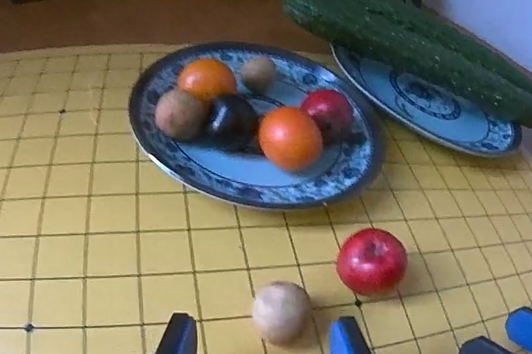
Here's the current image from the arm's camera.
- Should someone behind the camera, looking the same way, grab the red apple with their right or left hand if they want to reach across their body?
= left
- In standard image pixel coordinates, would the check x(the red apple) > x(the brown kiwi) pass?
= yes
